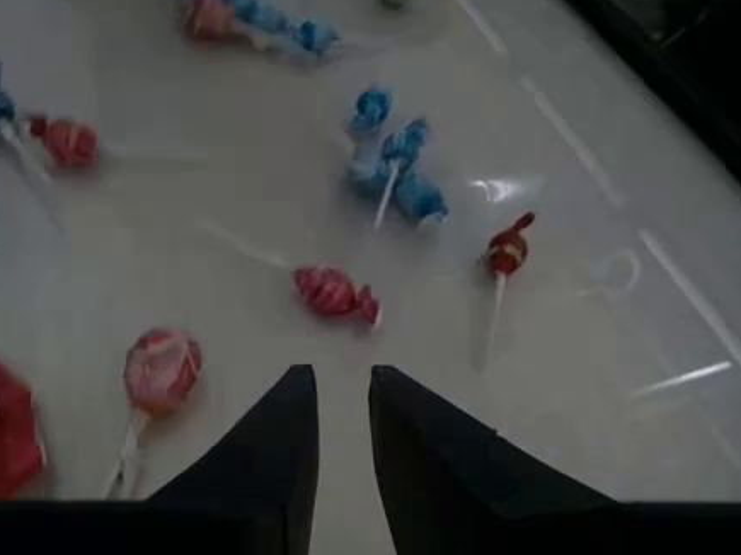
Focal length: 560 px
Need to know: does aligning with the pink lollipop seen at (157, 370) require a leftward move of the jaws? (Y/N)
Y.
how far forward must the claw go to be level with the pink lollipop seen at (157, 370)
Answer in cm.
About 7.6 cm.
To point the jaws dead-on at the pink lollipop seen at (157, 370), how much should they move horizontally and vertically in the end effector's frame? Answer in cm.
Left: 5.9 cm / down: 3.8 cm.
